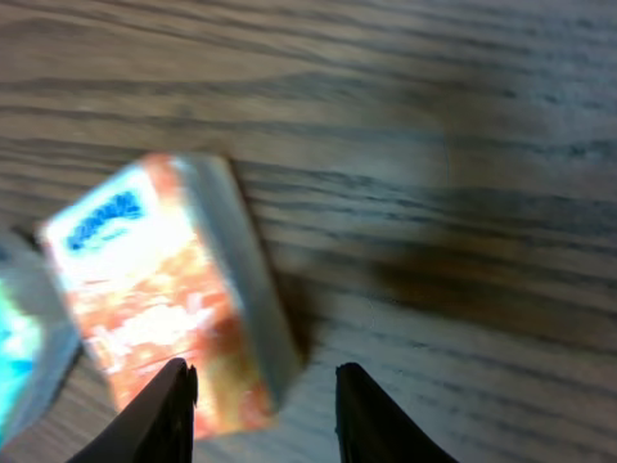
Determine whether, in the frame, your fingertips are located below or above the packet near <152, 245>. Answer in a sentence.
In the frame, the fingertips are below the packet near <152, 245>.
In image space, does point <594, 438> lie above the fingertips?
No.
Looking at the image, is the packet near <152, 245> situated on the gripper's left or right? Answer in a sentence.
In this image, the packet near <152, 245> sits on the gripper's left.
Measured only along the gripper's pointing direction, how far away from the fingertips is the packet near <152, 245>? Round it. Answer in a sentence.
The axial distance from the jaws to the packet near <152, 245> is 2 cm.
